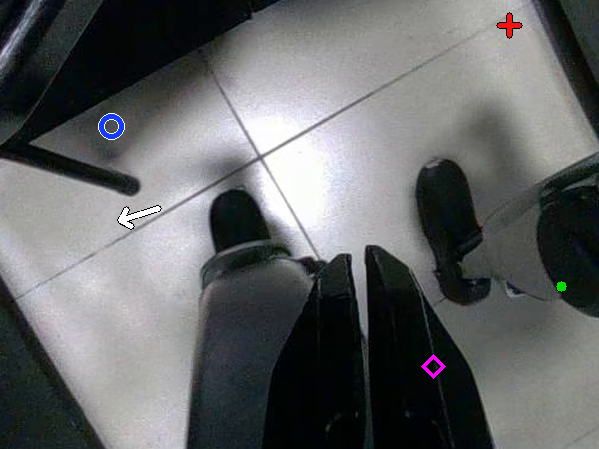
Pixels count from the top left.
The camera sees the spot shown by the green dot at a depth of 33.4 centimetres.
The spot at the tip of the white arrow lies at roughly 60.2 centimetres from the camera.
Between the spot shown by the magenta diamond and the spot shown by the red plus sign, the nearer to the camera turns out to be the spot shown by the magenta diamond.
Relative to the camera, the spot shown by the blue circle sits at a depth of 58.9 centimetres.
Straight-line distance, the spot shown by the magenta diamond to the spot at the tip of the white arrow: 58.0 centimetres.
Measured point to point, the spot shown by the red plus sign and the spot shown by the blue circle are 52.7 centimetres apart.
